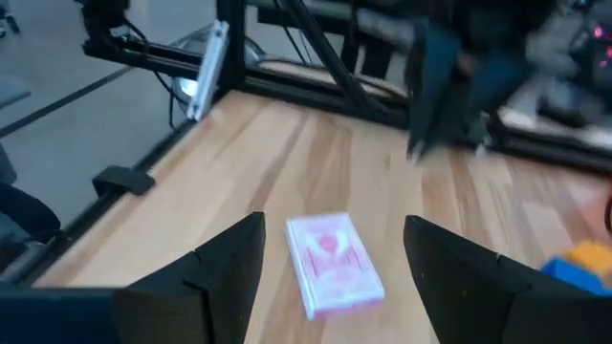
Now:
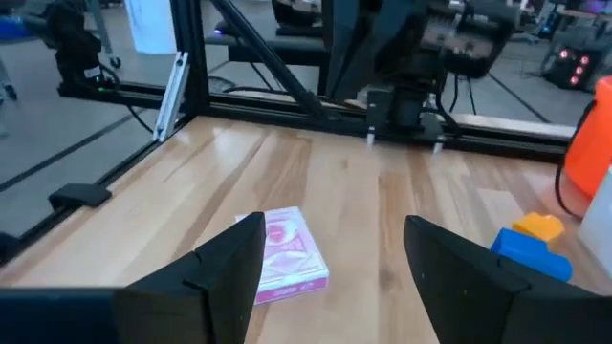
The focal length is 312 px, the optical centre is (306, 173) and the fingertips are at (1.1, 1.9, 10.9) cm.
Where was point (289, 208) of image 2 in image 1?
[338, 215]
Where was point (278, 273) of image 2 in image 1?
[335, 291]
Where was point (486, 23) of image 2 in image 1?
out of view
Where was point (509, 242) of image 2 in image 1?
[562, 272]
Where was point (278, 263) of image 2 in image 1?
[335, 279]
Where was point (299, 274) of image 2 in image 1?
[356, 294]
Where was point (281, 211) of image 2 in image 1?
[331, 218]
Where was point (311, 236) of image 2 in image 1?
[364, 250]
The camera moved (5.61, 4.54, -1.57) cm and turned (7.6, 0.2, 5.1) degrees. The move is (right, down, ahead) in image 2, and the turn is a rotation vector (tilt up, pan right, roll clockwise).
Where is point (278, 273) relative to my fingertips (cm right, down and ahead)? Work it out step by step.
Same point in image 1: (335, 291)
Lens distortion: small
Without the rotation = (335, 291) rotated by (-7.6, -0.2, -5.1) degrees = (349, 338)
Shift in x = 349 - 278 = 71 px
Pixels from centre = 349 - 306 = 43 px
Depth = (focal length × move right - pixels from centre × move ahead) / shift = (312 × 5.61 - 43 × (-1.57)) / 71 = (1750.32 - (-67.51)) / 71 = 1817.83 / 71 = 25.6 cm
Right of the camera = (x - centre x) × depth / focal length = (278 - 306) × 25.6 / 312 = -2.3 cm
Down from the camera = (y - centre y) × depth / focal length = (273 - 173) × 25.6 / 312 = 8.2 cm
Offset = (right, down, depth) - fingertips = (-2.3, 8.2, 25.6) - (1.1, 1.9, 10.9) = (-3.4, 6.3, 14.7) cm
Between the fingers? no
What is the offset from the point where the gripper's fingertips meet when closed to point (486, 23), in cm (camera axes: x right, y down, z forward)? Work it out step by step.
Same point in image 1: out of view, so can't triangulate
Estimated depth ≈ 20.1 cm
Right of the camera ≈ 11.7 cm
Down from the camera ≈ -9.8 cm
Offset = (right, down, depth) - fingertips = (11.7, -9.8, 20.1) - (1.1, 1.9, 10.9) = (10.6, -11.7, 9.2) cm
Between the fingers? no
